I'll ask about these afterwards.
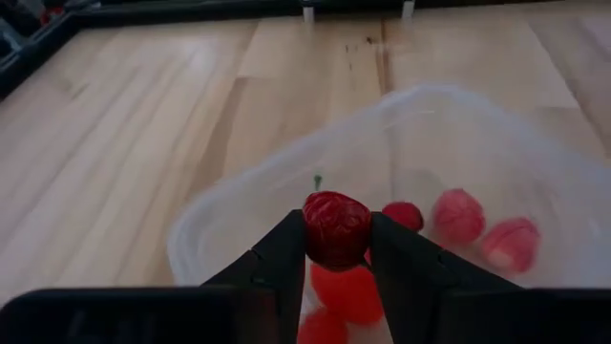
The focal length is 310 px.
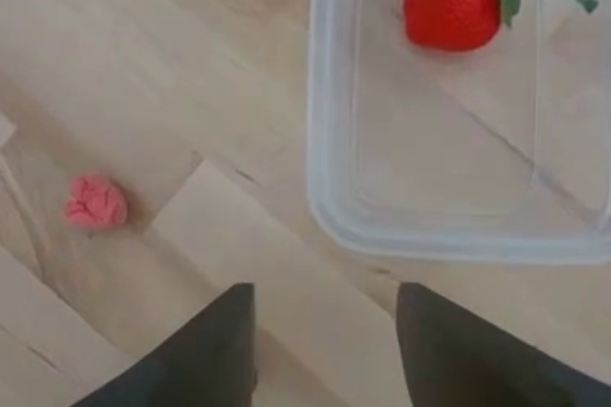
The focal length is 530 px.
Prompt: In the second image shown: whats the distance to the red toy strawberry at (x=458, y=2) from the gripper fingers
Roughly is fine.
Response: ~15 cm

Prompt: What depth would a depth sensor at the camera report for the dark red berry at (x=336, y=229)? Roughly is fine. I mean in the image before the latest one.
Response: ~9 cm

